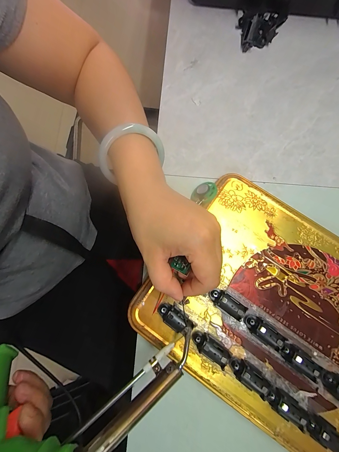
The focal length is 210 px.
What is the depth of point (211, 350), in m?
0.180
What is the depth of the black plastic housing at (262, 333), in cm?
18.9
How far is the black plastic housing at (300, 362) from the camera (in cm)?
18.3
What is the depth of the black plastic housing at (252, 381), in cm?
18.1
